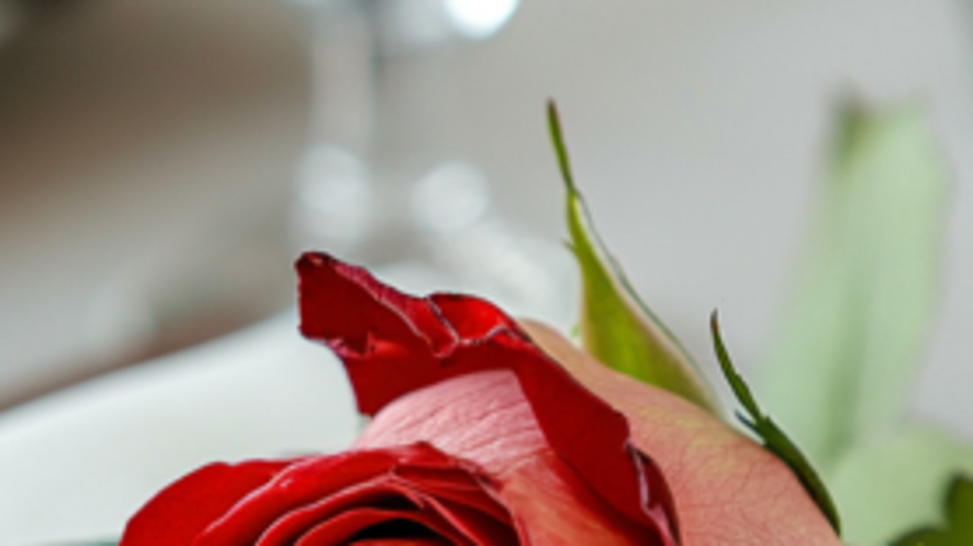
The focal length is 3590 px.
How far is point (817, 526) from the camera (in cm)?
32.4
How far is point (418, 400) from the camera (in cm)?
32.6
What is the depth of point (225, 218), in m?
0.54
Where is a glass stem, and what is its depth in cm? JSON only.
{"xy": [379, 148], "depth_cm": 53.6}
